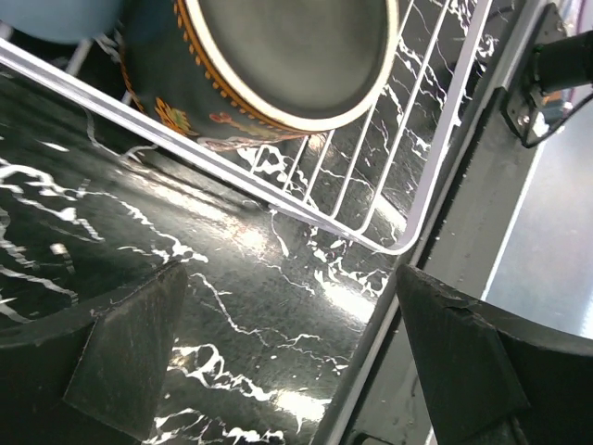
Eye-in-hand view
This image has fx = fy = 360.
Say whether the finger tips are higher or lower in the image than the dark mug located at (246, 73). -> In the image, the finger tips appear lower than the dark mug located at (246, 73).
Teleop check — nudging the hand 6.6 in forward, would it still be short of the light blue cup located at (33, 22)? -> no
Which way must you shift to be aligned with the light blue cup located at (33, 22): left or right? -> The light blue cup located at (33, 22)? left.
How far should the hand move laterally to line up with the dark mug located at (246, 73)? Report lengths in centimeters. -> That's 1.7 cm to the left.
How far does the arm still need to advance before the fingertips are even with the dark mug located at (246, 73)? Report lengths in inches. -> Around 1.7 in to go.
